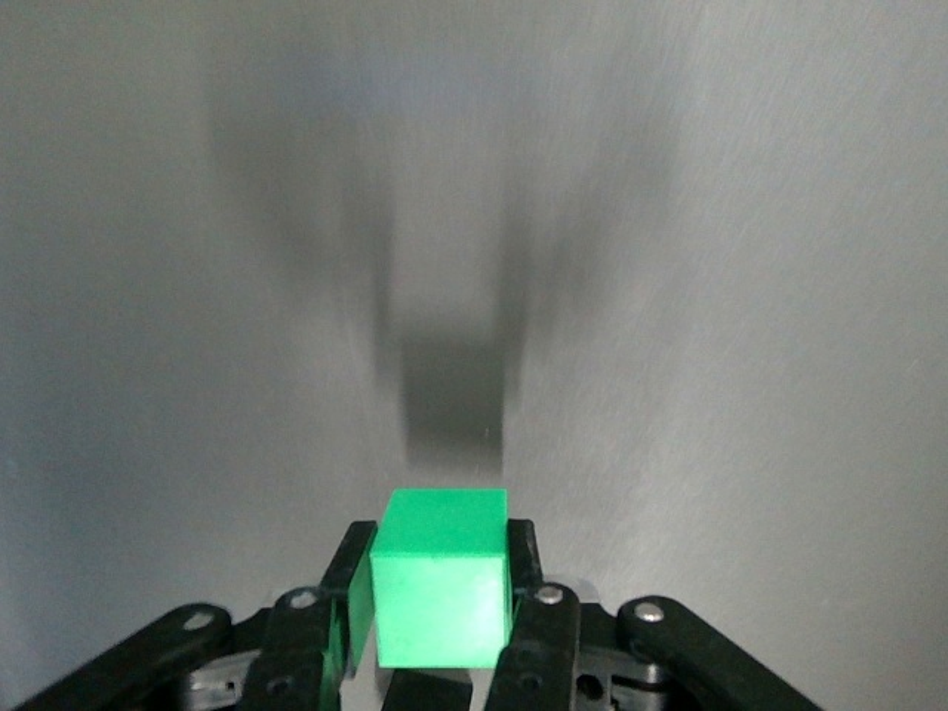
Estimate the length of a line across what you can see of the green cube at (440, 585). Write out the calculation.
Actual span ≈ 4.7 cm
Endpoints: (440, 489), (440, 667)
Span in pixels = 667 - 489 = 178 px
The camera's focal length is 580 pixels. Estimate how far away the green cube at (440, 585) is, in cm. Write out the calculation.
Distance from the camera = focal length * actual span / span in pixels = 580 * 4.7 / 178 = 15.3 cm
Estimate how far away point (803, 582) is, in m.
0.21
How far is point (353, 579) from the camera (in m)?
0.13
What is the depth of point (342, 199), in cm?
18.5
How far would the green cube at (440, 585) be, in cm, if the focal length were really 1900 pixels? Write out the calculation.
Distance from the camera = focal length * actual span / span in pixels = 1900 * 4.7 / 178 = 50.2 cm
